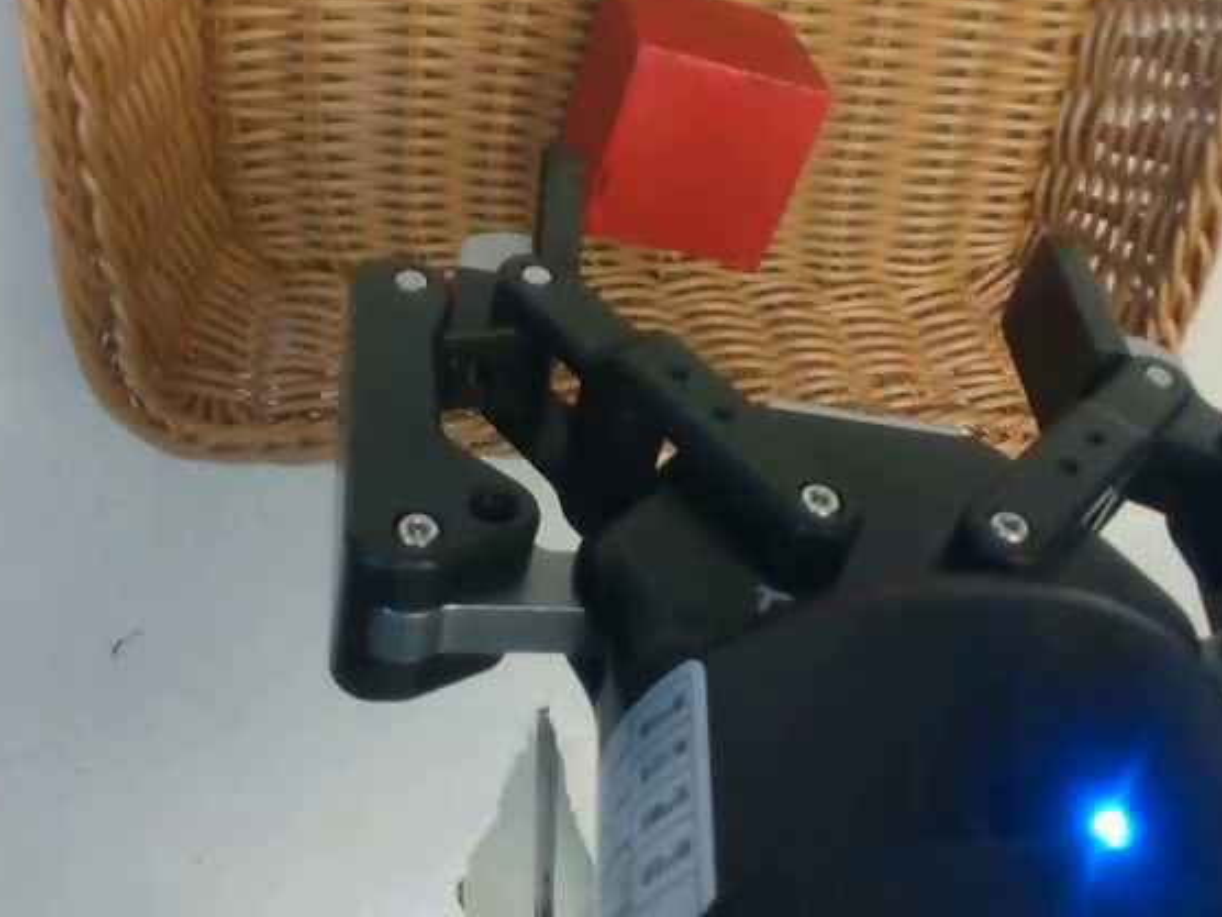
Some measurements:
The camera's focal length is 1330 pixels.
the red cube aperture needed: 65 mm
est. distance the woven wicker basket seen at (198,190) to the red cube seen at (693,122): 133 mm
